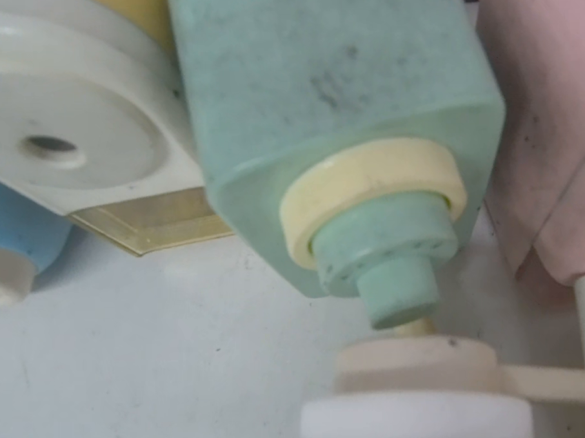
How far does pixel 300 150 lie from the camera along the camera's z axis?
6.9cm

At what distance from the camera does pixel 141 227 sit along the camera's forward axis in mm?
144

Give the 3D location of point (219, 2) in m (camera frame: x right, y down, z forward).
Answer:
(-0.012, -0.035, 0.080)

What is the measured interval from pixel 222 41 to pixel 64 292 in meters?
0.12

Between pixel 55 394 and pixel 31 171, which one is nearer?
pixel 31 171

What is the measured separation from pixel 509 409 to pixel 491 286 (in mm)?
81

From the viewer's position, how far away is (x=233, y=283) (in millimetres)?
150

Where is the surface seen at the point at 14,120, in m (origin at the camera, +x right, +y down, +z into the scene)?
(-0.049, -0.016, 0.090)

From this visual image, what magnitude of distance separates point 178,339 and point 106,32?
9.1cm

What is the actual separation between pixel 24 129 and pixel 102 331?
0.259 feet

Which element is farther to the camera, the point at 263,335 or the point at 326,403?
the point at 263,335

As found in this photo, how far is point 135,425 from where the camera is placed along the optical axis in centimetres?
14.0

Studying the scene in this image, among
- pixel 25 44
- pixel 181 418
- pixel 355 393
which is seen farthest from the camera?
pixel 181 418

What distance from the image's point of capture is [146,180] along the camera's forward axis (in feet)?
0.37

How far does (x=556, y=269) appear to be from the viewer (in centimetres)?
9.2

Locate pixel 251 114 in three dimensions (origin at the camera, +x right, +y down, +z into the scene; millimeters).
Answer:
(-6, -15, 72)

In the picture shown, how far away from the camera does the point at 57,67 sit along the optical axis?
0.08 metres

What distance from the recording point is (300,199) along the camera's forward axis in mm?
72

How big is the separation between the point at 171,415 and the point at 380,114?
112mm

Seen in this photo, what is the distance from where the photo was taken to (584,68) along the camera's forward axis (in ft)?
0.23

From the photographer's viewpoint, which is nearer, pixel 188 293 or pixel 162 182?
pixel 162 182

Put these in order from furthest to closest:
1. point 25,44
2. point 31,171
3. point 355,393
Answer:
point 31,171, point 25,44, point 355,393

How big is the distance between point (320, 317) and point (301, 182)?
76 mm
